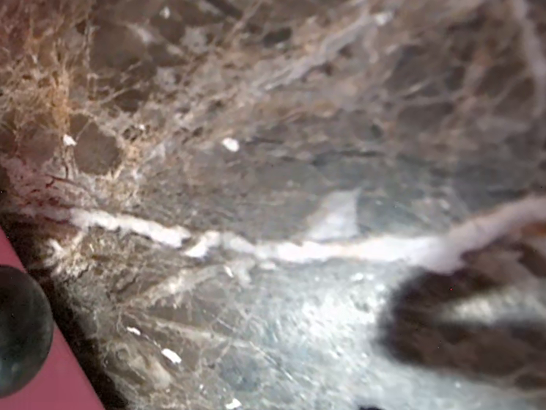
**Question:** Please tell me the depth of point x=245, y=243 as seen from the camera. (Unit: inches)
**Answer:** 4.7

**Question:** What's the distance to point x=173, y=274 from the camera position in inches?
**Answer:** 5.2

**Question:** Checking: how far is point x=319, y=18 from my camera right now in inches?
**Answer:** 3.6

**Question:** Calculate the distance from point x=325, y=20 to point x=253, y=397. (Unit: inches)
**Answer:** 3.6

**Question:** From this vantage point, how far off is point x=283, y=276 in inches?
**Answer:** 4.7

